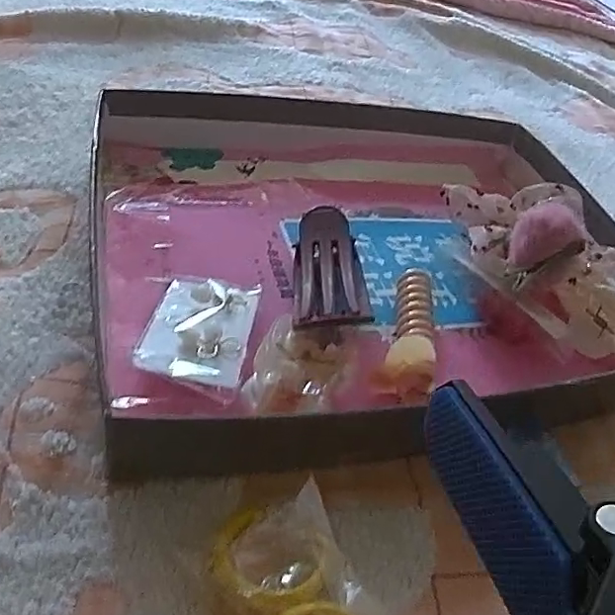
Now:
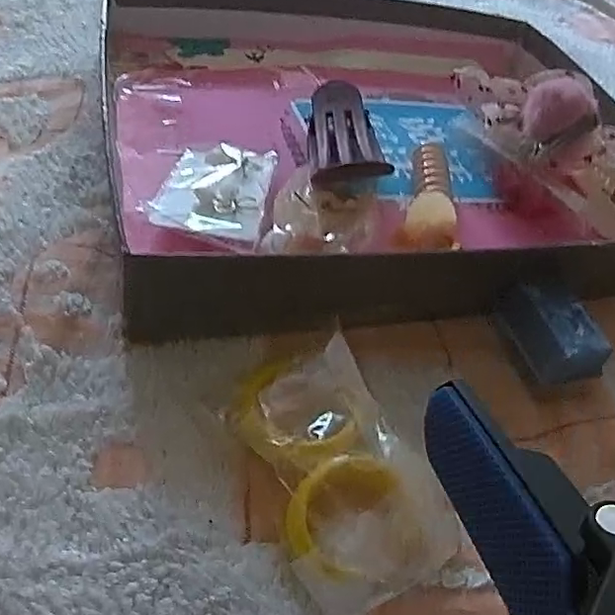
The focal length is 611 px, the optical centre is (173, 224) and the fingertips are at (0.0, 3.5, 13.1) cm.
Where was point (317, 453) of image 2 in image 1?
[283, 602]
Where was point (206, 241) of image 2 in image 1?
[187, 387]
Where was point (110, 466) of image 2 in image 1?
[91, 605]
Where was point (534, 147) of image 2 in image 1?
[518, 276]
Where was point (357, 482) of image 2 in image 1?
out of view
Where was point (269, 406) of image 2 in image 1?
[240, 557]
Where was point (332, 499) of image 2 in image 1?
out of view
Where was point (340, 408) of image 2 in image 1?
[307, 559]
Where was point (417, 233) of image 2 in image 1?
[396, 373]
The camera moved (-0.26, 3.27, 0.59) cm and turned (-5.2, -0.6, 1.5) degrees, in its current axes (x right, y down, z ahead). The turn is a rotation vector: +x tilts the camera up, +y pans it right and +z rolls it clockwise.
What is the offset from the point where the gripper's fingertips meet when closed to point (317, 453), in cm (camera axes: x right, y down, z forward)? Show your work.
In image 1: (283, 602)
Lens distortion: too large to triangulate
Depth by eye ≈ 15.3 cm
Right of the camera ≈ 3.9 cm
Down from the camera ≈ 6.2 cm
From the fingertips = (right, down, depth) − fingertips = (3.9, 6.2, 15.3) − (0.0, 3.5, 13.1) = (3.9, 2.7, 2.2) cm
Is that point where the fingertips would close? no
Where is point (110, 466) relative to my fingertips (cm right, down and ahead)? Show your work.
In image 1: (91, 605)
Lens distortion: too large to triangulate
Depth by eye ≈ 16.3 cm
Right of the camera ≈ -1.8 cm
Down from the camera ≈ 6.8 cm
From the fingertips = (right, down, depth) − fingertips = (-1.8, 6.8, 16.3) − (0.0, 3.5, 13.1) = (-1.8, 3.3, 3.2) cm
Is that point where the fingertips would close? no
